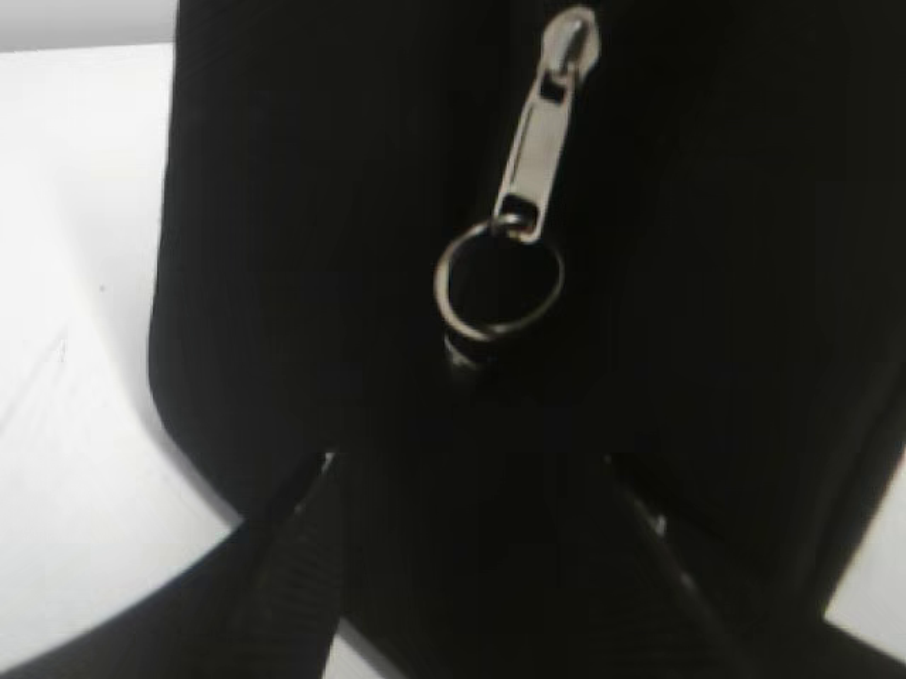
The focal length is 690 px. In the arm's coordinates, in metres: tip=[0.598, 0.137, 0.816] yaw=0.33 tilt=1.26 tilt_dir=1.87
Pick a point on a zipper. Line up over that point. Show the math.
Zipper: pixel (531, 170)
Spot straight below the gripper: (460, 563)
Error right in the picture ≈ 0.004 m
Error up in the picture ≈ 0.033 m
Picture right, in the arm's axes = (cos(yaw), sin(yaw)) = (cos(0.33), sin(0.33)) = (0.946, 0.324)
Picture up, in the arm's axes = (-sin(yaw), cos(yaw)) = (-0.324, 0.946)
Move = error right * picture right + error up * picture up = 0.004 * (0.946, 0.324) + 0.033 * (-0.324, 0.946) = (-0.007, 0.033) m
Target = tip + move = (0.598, 0.137) + (-0.007, 0.033) = (0.591, 0.170) m
Length of the move = sqrt((-0.007)^2 + 0.033^2) = 0.034 m
Lined up before moving (within 0.02 m)? 0.034 >= 0.02, so no
